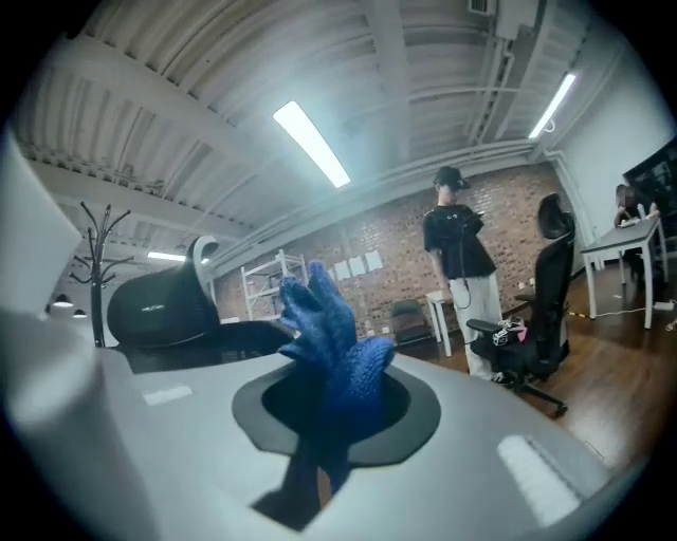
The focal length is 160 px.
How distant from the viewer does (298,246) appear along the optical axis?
2920 mm

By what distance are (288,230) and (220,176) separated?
5.018ft

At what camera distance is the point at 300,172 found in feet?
6.803

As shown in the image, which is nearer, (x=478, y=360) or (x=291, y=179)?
(x=478, y=360)

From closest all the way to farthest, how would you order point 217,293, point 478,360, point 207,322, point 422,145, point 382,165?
point 207,322
point 478,360
point 422,145
point 382,165
point 217,293

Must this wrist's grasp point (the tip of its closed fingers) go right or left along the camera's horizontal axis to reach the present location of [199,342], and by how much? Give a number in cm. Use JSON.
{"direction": "left", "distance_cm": 18.0}

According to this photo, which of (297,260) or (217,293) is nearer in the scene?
(297,260)

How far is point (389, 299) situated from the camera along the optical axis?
234.1cm

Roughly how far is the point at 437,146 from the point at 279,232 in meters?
3.194

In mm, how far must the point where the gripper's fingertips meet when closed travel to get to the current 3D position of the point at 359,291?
2439

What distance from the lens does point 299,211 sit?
8.097 ft

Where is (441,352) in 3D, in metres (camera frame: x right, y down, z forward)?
(1.278, 1.063, 1.685)

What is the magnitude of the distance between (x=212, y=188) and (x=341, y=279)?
2452 mm

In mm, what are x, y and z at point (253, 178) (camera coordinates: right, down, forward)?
(-1255, -1306, 1945)

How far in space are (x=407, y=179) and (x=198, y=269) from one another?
266.8 centimetres

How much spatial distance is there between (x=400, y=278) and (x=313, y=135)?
207.7 centimetres

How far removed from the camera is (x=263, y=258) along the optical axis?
10.492 feet

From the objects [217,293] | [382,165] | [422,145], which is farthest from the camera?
[217,293]

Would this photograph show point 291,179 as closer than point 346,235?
Yes

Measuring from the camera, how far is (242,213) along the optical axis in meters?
2.640

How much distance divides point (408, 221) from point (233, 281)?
13.344ft

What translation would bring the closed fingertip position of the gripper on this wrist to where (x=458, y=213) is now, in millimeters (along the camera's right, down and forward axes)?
(865, -452, 867)

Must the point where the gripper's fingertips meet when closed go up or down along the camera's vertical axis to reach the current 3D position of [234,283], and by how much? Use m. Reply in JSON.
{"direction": "down", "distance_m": 0.321}

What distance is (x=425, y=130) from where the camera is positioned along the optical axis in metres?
1.614

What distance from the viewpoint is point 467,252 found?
915 millimetres

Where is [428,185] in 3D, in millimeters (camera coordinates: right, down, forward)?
(1424, -1345, 2211)

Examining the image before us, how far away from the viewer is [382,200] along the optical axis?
243.8 centimetres
